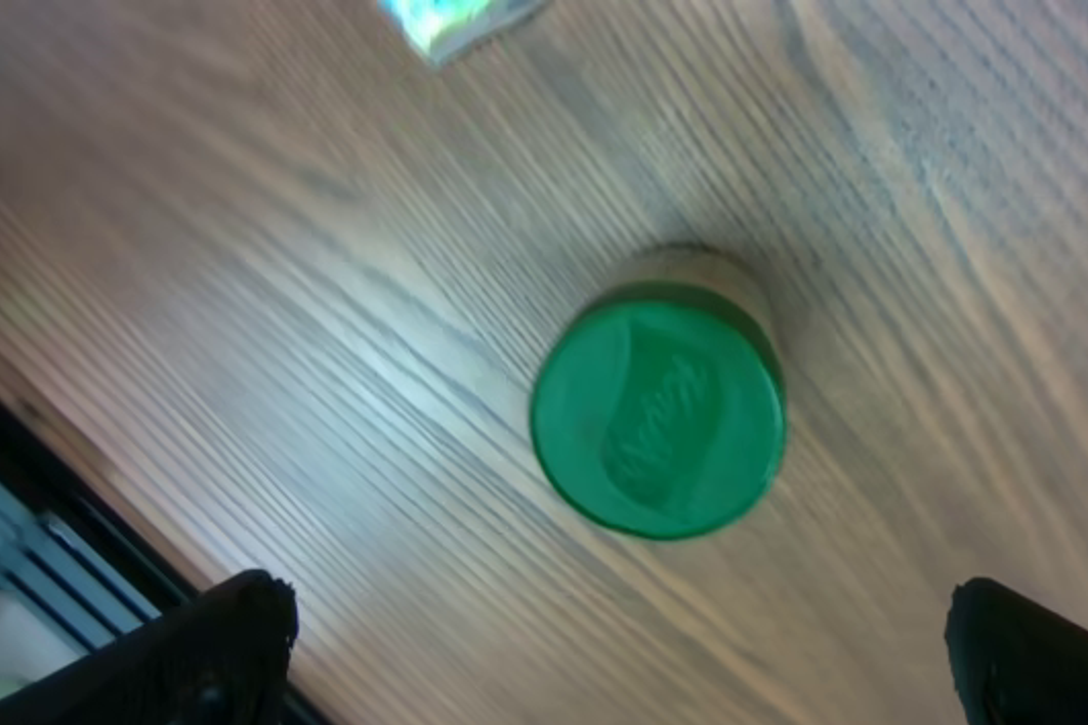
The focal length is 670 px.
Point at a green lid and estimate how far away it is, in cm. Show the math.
Position in the image: (660, 390)
Edge pixels: (657, 283), (657, 537)
Size in pixels = 537 - 283 = 254 px
Actual size ≈ 6.6 cm
Depth = focal length × actual size / size in pixels = 670 × 6.6 / 254 = 17.4 cm
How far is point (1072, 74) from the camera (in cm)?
20.2
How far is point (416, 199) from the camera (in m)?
0.247
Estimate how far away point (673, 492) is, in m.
0.169
